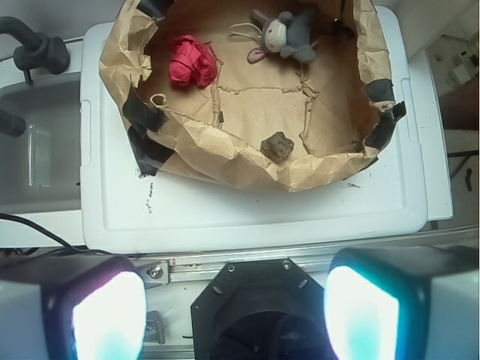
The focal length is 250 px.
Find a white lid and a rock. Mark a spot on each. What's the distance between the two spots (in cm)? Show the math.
White lid: pixel (247, 214), depth ≈ 28.6 cm
Rock: pixel (276, 145), depth ≈ 26.5 cm
Difference in the image plane ≈ 8.1 cm
Depth difference = 28.6 - 26.5 = 2.1 cm
Total distance = sqrt(difference in the image plane^2 + depth difference^2) = sqrt(8.1^2 + 2.1^2) = 8.4 cm
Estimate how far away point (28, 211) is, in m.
0.297
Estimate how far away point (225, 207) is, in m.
0.287
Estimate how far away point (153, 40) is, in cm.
30.3
